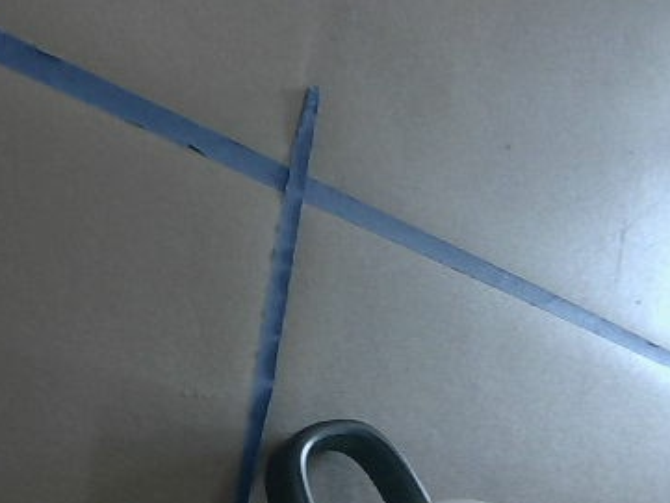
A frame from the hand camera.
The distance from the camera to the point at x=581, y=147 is 0.48 m.
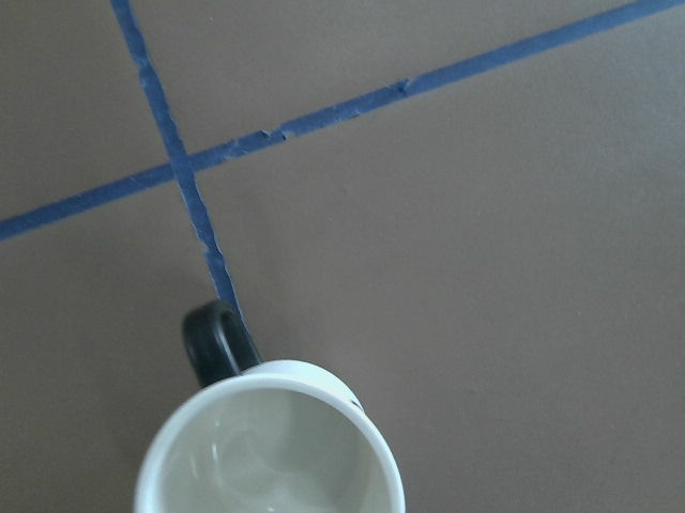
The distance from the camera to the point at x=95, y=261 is 0.27 m.
